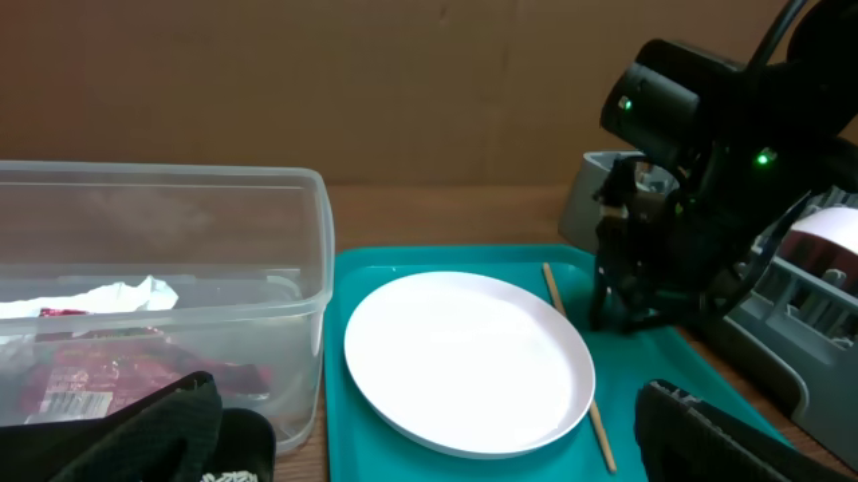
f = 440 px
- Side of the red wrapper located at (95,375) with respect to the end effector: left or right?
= left
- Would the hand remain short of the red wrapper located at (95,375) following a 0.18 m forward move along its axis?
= no
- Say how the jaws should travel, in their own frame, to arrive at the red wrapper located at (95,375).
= left 0.158 m, down 0.075 m and forward 0.085 m
